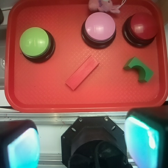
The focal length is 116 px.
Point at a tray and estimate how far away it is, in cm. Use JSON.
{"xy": [15, 97], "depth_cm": 28.1}
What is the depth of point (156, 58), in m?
0.30
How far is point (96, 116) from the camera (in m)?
0.27
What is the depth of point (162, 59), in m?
0.29
